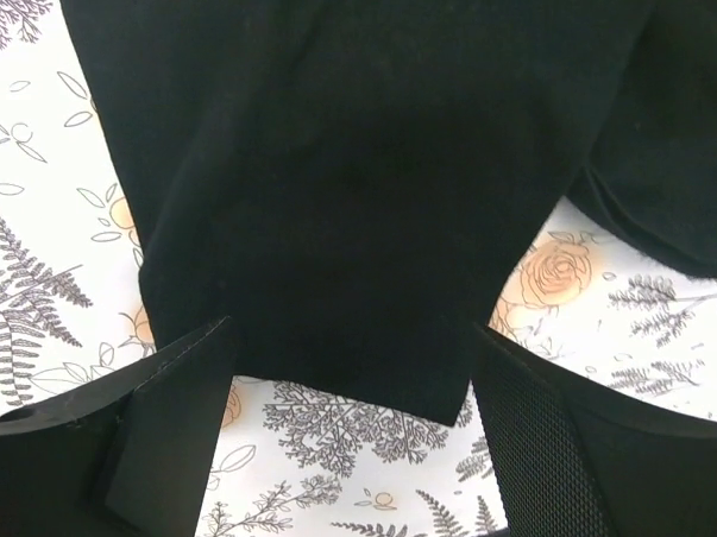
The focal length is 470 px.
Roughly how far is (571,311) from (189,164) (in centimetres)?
14.7

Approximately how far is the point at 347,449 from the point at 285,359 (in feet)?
0.17

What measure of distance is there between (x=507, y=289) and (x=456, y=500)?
0.10m

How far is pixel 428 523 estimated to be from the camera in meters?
0.21

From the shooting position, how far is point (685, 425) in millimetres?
68

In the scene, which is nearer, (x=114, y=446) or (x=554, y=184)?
(x=114, y=446)

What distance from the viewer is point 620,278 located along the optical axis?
17.4 centimetres

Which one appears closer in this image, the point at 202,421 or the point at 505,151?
the point at 202,421

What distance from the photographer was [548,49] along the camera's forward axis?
0.421 ft

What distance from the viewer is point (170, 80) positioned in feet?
0.47

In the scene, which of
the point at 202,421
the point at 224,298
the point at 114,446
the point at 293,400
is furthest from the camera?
the point at 293,400

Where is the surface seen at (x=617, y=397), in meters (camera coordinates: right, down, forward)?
(0.048, 0.024, 0.086)

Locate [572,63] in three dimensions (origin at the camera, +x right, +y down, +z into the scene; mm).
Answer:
(59, -56, 129)

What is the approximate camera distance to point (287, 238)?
16.4 centimetres

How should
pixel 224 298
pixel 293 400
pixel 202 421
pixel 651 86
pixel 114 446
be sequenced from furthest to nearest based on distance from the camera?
pixel 293 400 > pixel 224 298 > pixel 651 86 > pixel 202 421 > pixel 114 446

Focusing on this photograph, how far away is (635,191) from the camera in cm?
15.2

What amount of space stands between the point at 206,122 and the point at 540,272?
0.13 metres

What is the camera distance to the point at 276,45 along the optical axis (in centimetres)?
13.7

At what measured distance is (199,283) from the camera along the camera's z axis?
0.546 ft

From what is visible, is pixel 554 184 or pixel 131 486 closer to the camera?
pixel 131 486

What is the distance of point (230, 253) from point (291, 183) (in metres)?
0.03

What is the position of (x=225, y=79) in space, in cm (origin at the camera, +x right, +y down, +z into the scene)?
(-4.0, -5.7, 14.1)

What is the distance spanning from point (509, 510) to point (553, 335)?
3.47 inches
